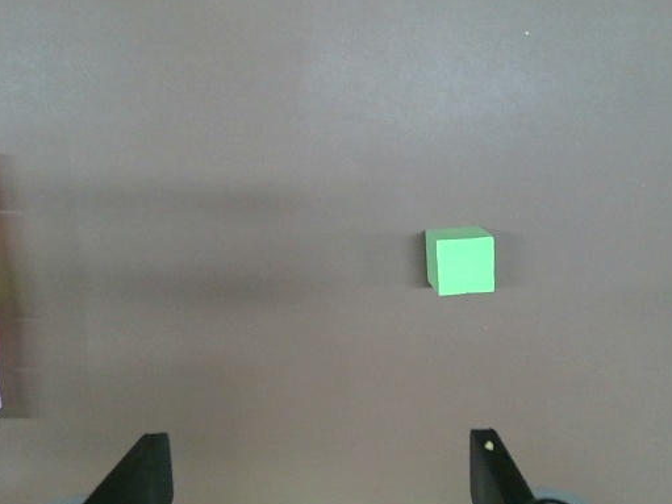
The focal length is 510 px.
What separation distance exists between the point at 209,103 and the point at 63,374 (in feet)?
1.216

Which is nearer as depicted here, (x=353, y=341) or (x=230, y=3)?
(x=230, y=3)

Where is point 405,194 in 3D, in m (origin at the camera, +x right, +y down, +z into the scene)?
(0.077, -0.064, 0.562)

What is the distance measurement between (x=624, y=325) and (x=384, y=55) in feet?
1.381

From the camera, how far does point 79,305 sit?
601 millimetres

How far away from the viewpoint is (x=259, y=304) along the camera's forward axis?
0.596 meters

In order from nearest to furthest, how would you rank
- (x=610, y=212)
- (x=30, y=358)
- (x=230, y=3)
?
(x=230, y=3)
(x=610, y=212)
(x=30, y=358)

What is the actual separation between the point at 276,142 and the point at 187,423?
361 millimetres

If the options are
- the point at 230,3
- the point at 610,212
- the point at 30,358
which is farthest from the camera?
the point at 30,358

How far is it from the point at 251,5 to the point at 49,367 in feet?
1.572

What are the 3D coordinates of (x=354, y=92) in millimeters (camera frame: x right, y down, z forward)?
(20, -168, 537)

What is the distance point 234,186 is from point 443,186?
9.06 inches

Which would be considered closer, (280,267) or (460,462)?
(280,267)

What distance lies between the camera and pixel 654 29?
515 mm

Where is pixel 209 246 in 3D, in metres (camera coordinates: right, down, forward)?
(-0.142, -0.006, 0.581)

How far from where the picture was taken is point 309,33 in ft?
1.720

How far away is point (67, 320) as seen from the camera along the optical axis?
60.6 cm

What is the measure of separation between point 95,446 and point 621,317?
0.666 m

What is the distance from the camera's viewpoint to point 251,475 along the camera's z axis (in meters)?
0.653

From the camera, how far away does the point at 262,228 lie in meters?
0.575

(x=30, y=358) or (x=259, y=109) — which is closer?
(x=259, y=109)

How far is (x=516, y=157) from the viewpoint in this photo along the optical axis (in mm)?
550

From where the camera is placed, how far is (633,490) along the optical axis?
2.132 ft
